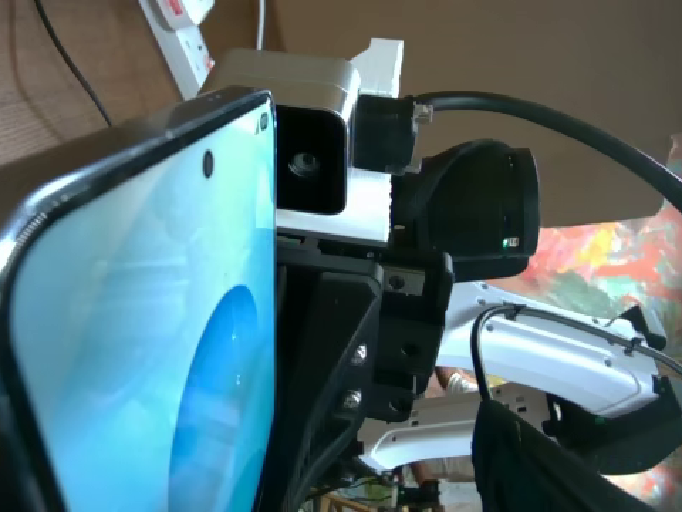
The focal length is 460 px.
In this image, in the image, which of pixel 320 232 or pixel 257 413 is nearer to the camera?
pixel 257 413

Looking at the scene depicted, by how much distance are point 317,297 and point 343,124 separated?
0.170ft

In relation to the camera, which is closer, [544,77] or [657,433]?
[657,433]

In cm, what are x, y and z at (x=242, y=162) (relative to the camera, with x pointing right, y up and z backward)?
(-1.7, 1.6, -8.0)

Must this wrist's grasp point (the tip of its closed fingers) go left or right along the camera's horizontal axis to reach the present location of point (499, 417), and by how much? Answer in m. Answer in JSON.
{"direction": "right", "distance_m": 0.032}

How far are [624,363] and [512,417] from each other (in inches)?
11.32

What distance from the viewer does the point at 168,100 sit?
1.492 feet

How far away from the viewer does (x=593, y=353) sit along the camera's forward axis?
313 mm

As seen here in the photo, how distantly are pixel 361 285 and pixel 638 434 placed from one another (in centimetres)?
30.3

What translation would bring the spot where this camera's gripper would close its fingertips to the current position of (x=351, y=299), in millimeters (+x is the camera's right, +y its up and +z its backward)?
(5, 21, -45)

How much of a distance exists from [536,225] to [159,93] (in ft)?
1.241

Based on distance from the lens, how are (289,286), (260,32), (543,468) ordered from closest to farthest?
1. (543,468)
2. (289,286)
3. (260,32)

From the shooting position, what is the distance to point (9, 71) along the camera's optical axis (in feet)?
0.946

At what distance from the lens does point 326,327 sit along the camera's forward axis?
13.4cm

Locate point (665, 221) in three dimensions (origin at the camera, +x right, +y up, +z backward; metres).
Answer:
(1.543, 0.165, -2.191)

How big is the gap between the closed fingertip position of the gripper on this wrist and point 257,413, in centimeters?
1.8

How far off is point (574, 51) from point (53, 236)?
0.862 meters

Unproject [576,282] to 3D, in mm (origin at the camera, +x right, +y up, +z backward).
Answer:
(1210, -135, -2377)

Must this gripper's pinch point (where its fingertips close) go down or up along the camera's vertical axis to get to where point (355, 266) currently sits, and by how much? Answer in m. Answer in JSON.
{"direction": "up", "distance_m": 0.031}

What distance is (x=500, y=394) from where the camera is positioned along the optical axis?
0.414 metres

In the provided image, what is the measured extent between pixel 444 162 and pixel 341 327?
0.126 m

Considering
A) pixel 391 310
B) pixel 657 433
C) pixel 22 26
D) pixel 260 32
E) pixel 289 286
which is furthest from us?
pixel 260 32

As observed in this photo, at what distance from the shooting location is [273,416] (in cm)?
11.7

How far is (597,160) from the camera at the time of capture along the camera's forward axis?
0.820m

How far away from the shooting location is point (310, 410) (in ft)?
0.394

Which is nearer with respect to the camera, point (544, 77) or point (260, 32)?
point (260, 32)

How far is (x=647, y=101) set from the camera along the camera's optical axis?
0.755 meters
